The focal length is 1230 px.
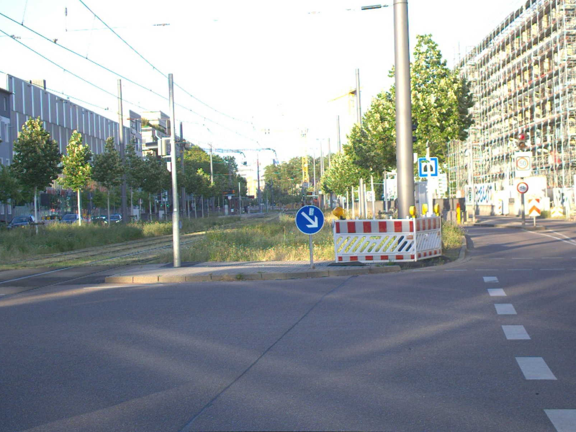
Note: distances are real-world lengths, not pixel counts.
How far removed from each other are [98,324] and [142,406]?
258 inches

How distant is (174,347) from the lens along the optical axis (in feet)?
43.2

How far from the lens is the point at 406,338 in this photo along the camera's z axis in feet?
44.7

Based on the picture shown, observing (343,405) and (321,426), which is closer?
(321,426)

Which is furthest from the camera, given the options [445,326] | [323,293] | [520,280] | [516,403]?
[520,280]

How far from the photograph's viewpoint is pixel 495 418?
28.2ft

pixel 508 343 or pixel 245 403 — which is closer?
pixel 245 403

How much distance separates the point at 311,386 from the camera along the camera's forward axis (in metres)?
10.3

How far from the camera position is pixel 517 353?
12187 millimetres

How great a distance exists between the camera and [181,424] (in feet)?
28.2

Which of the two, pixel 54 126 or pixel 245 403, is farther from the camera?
pixel 54 126

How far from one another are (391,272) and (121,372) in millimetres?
14931

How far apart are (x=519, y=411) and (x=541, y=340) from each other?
181 inches

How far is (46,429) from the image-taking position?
8.37 metres

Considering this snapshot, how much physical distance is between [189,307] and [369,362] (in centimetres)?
686

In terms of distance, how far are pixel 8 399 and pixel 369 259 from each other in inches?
699

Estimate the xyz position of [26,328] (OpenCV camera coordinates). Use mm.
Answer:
(-3277, 1391, 15407)

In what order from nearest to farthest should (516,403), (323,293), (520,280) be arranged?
(516,403) → (323,293) → (520,280)

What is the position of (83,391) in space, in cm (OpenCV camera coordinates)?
(-166, 142, 1005)

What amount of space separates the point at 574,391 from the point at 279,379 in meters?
2.49

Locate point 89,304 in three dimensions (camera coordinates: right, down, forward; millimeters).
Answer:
(-3058, 1355, 18966)

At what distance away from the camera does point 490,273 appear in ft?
82.3

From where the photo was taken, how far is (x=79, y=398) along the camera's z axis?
9.81 m
